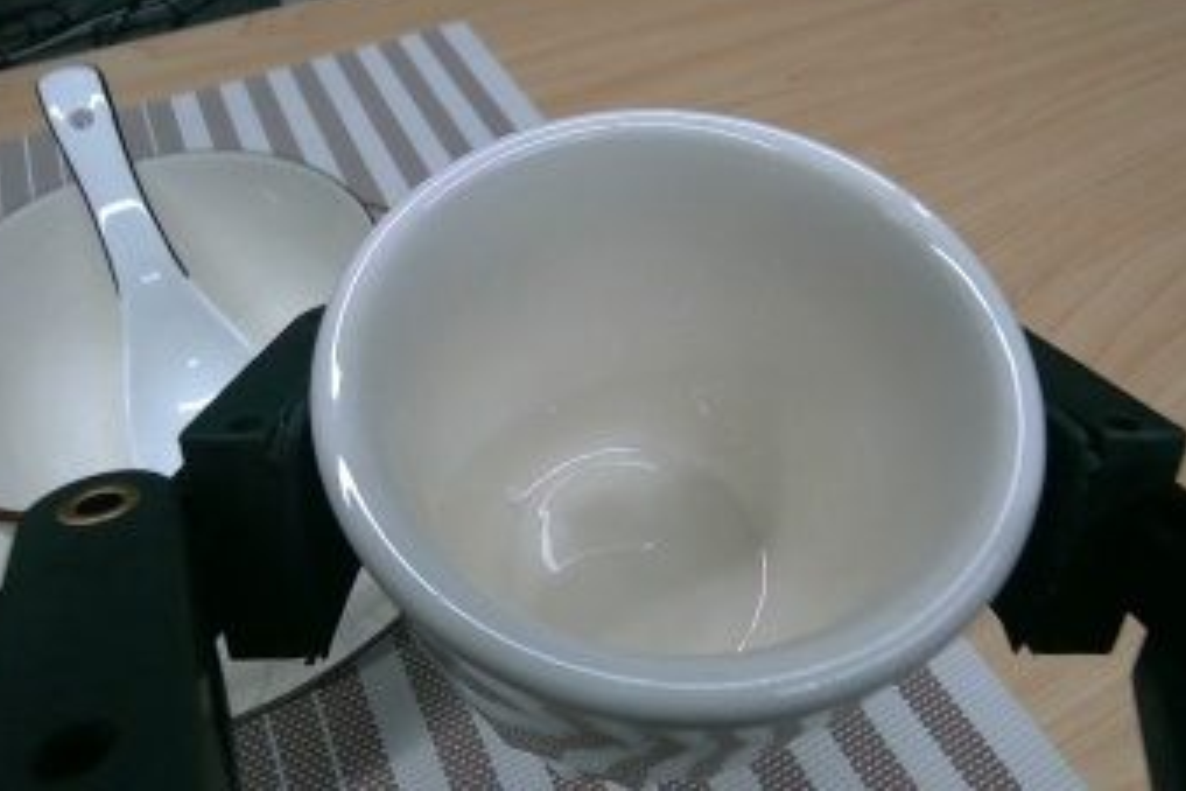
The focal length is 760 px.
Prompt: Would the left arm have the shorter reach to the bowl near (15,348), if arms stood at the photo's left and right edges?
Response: yes

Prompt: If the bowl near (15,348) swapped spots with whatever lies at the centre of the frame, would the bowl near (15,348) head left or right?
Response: right

